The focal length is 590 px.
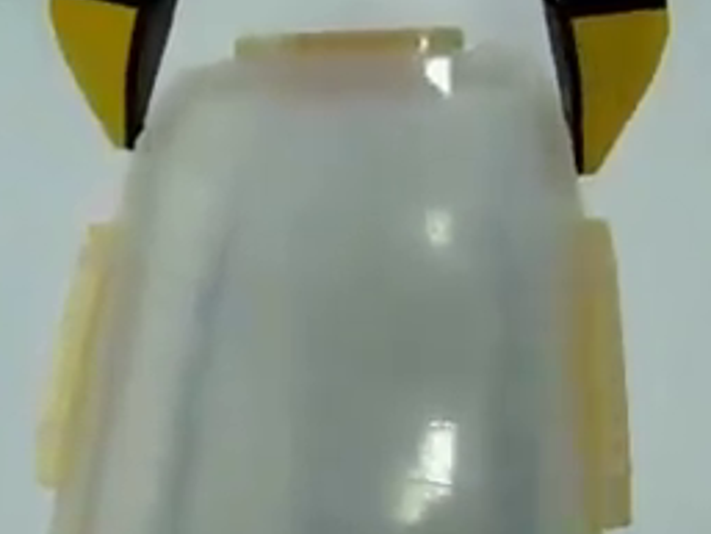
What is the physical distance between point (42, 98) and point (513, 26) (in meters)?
0.23

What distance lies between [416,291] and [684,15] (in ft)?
0.75

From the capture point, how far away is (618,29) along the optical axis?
0.10 m

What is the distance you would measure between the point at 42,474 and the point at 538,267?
0.18 m

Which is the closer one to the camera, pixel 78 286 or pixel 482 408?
pixel 482 408

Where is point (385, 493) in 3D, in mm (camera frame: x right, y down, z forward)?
(8, 53, 132)

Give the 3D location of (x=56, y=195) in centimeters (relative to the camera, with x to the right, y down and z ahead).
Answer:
(-12.9, -3.4, 23.1)

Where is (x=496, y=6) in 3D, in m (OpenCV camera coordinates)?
(0.068, -0.125, 0.256)

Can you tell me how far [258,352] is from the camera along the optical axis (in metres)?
0.15

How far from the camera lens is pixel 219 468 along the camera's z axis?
0.14 metres

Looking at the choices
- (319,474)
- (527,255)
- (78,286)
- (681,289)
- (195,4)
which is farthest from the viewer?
(195,4)

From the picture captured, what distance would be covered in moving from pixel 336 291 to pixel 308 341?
16 millimetres

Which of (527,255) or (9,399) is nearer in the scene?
(527,255)

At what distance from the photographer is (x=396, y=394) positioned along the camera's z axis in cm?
14.5

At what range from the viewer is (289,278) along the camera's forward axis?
0.17m

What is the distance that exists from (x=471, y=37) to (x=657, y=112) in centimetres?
8.7

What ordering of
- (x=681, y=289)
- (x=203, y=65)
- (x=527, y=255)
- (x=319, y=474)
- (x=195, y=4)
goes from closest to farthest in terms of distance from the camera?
(x=319, y=474), (x=527, y=255), (x=681, y=289), (x=203, y=65), (x=195, y=4)

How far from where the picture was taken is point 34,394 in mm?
189

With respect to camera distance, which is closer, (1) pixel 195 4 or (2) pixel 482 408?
(2) pixel 482 408

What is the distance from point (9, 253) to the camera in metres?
0.22

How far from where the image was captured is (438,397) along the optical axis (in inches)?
5.64

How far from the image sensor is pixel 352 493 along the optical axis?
0.436 ft

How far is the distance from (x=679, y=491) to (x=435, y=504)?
8.7 centimetres
